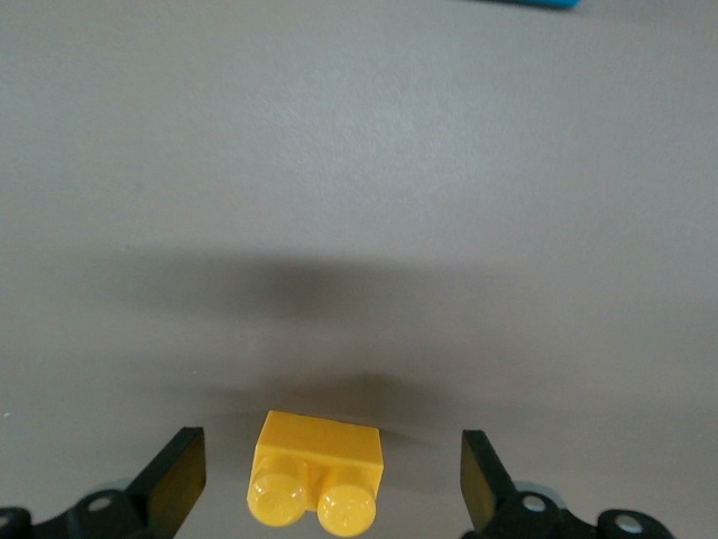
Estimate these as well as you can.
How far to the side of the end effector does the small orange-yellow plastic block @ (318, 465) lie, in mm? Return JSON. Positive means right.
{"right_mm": -11}

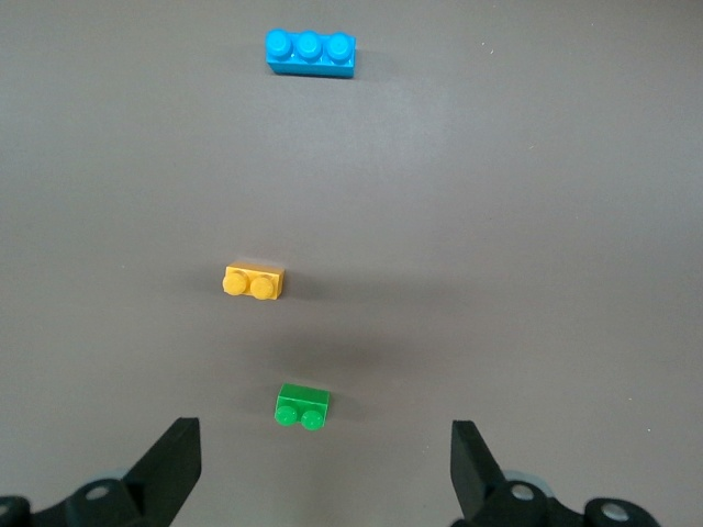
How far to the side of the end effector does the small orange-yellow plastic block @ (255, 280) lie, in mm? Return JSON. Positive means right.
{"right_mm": -104}

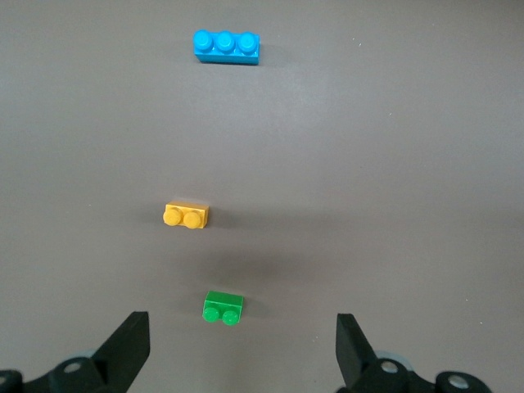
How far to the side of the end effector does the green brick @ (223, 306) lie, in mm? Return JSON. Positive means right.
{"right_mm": -59}

